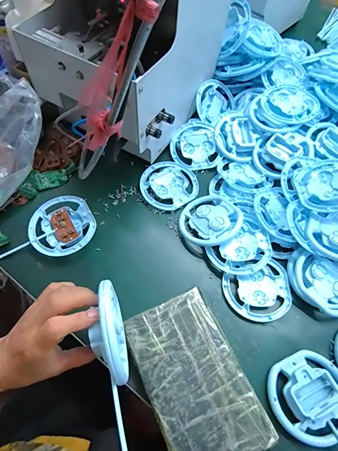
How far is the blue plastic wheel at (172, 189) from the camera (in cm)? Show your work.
Endpoints: (139, 186), (199, 186)
Physical span ≈ 11.1 cm
Span in the image = 199 - 139 = 60 px
Focal length ≈ 290 px
Depth = focal length × physical span / span in the image = 290 × 11.1 / 60 = 53.6 cm
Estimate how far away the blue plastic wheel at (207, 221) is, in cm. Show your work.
Endpoints: (178, 221), (243, 221)
Physical span ≈ 10.9 cm
Span in the image = 243 - 178 = 65 px
Depth = focal length × physical span / span in the image = 290 × 10.9 / 65 = 48.6 cm
